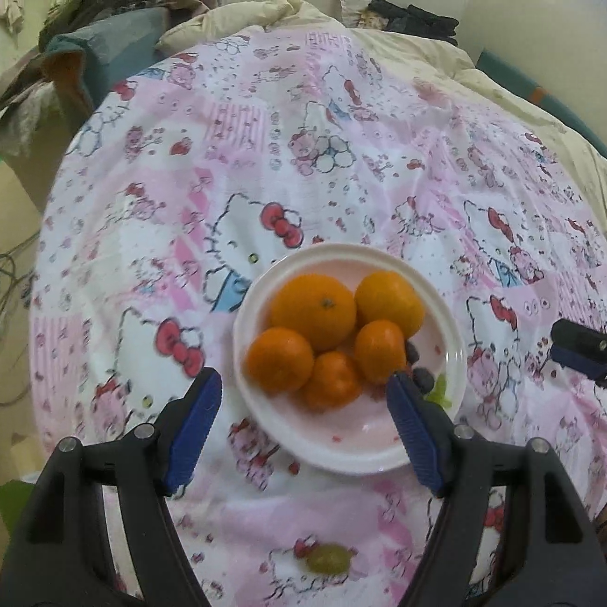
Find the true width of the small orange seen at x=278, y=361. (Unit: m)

0.04 metres

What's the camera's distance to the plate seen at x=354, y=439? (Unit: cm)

20 centimetres

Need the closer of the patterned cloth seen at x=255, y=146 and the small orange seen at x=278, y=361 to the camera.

the small orange

